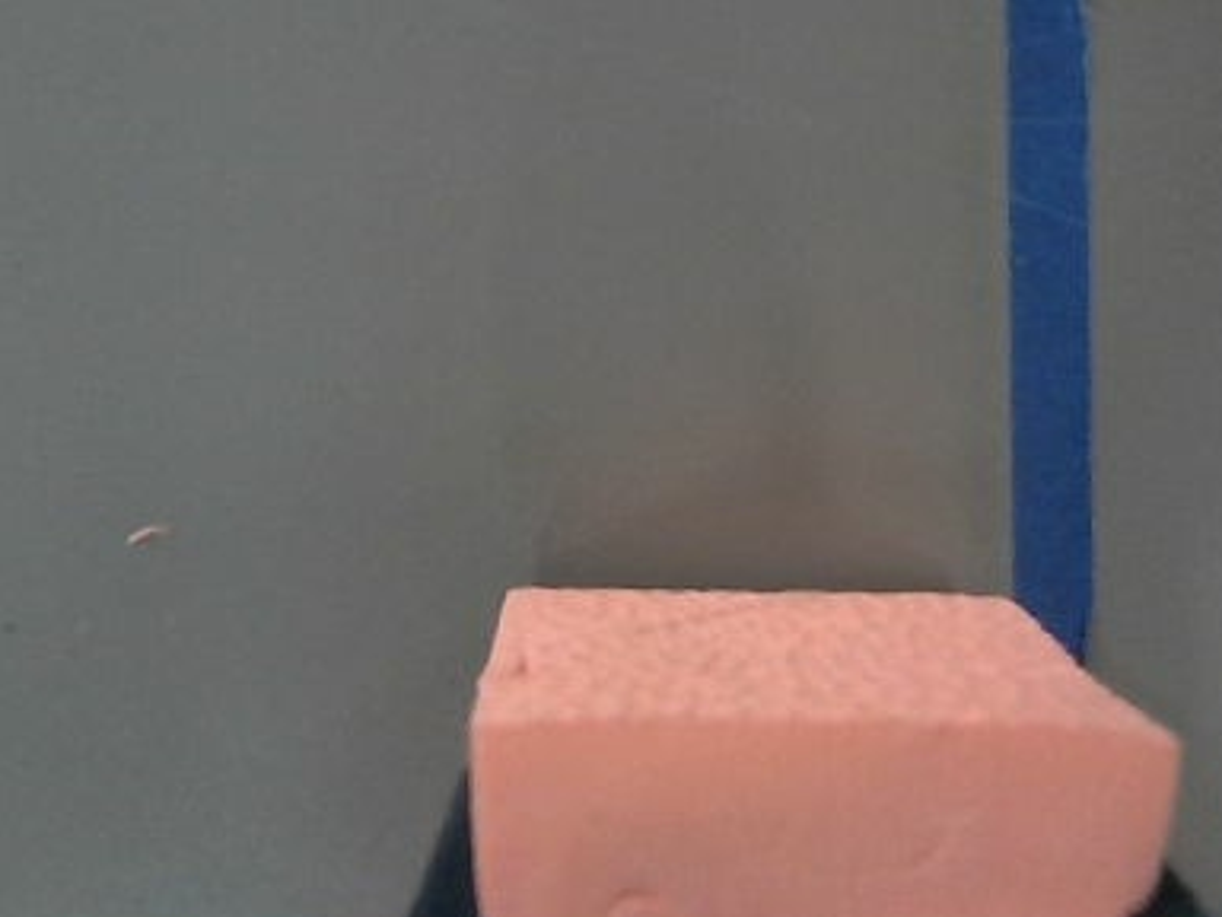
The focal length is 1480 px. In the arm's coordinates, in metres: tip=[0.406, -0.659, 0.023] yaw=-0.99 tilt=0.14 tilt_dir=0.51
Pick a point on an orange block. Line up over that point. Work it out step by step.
Orange block: pixel (797, 829)
Where the gripper would land: (775, 839)
Offset right in the image ≈ 0.000 m
Offset up in the image ≈ 0.013 m
Image right, in the arm's axes = (cos(yaw), sin(yaw)) = (cos(-0.99), sin(-0.99)) = (0.549, -0.836)
Image up, in the arm's axes = (-sin(yaw), cos(yaw)) = (0.836, 0.549)
Move = offset right · image right + offset up · image up = 0.000 · (0.549, -0.836) + 0.013 · (0.836, 0.549) = (0.011, 0.007) m
Goal = tip + move = (0.406, -0.659) + (0.011, 0.007) = (0.417, -0.652) m
Length of the move = √(0.011² + 0.007²) = 0.013 m
Already lined up (within 0.02 m)? 0.013 < 0.02, so yes
